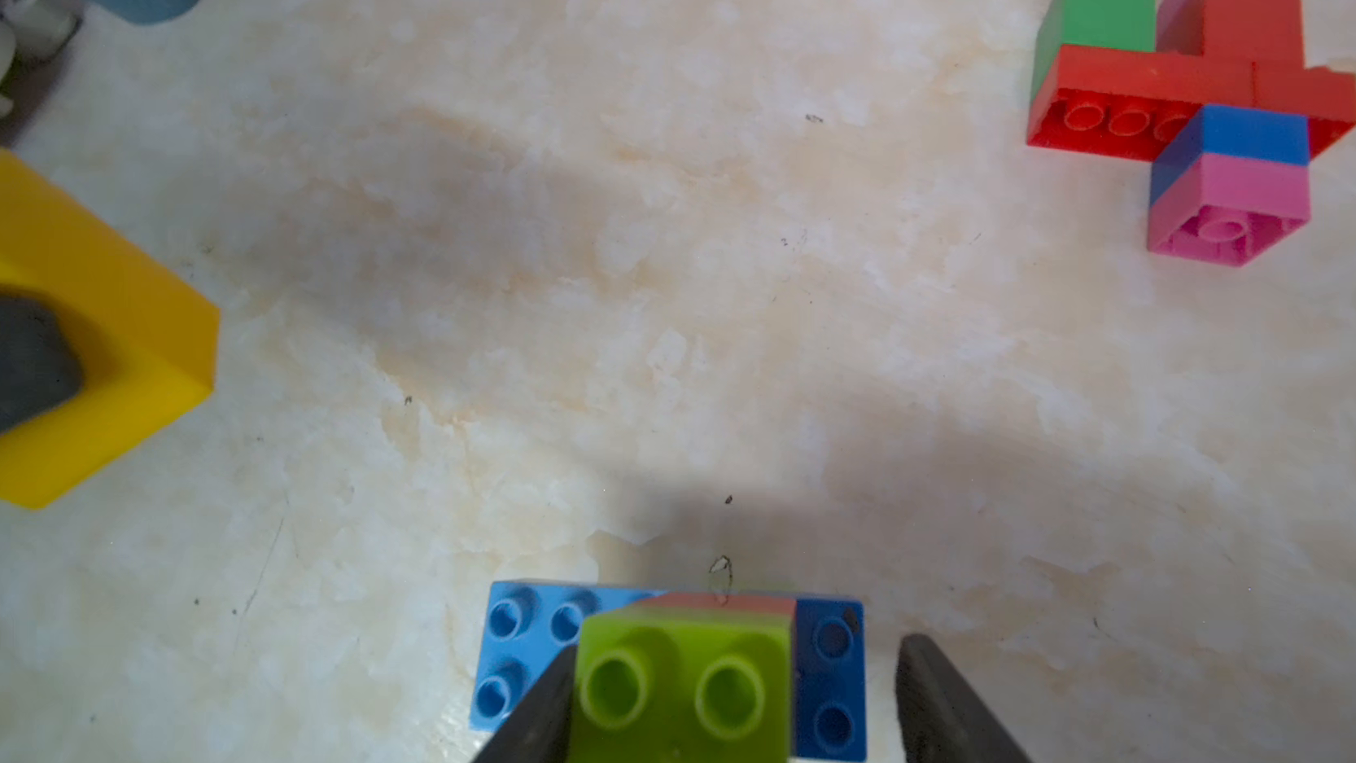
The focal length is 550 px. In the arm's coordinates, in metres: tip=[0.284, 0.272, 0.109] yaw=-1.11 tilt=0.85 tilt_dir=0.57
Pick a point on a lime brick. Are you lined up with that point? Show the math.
Lime brick: pixel (677, 738)
Where the gripper would land, going straight down: (749, 673)
Error right in the image: about -0.007 m
Error up in the image: about -0.005 m
Image right, in the arm's axes = (cos(yaw), sin(yaw)) = (cos(-1.11), sin(-1.11)) = (0.445, -0.896)
Image up, in the arm's axes = (-sin(yaw), cos(yaw)) = (0.896, 0.445)
Move = error right * image right + error up * image up = -0.007 * (0.445, -0.896) + (-0.005) * (0.896, 0.445) = (-0.008, 0.004) m
Target = tip + move = (0.284, 0.272) + (-0.008, 0.004) = (0.276, 0.276) m
Distance to move = sqrt((-0.008)^2 + 0.004^2) = 0.009 m
Lined up (within 0.02 m)? 0.009 < 0.02, so yes
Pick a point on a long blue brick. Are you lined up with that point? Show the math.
Long blue brick: pixel (527, 651)
Where the gripper would land, going straight down: (749, 673)
Error right in the image: about -0.055 m
Error up in the image: about 0.000 m
Image right, in the arm's axes = (cos(yaw), sin(yaw)) = (cos(-1.11), sin(-1.11)) = (0.445, -0.896)
Image up, in the arm's axes = (-sin(yaw), cos(yaw)) = (0.896, 0.445)
Move = error right * image right + error up * image up = -0.055 * (0.445, -0.896) + 0.000 * (0.896, 0.445) = (-0.024, 0.049) m
Target = tip + move = (0.284, 0.272) + (-0.024, 0.049) = (0.260, 0.321) m
Distance to move = sqrt((-0.024)^2 + 0.049^2) = 0.055 m
Lined up (within 0.02 m)? 0.055 >= 0.02, so no
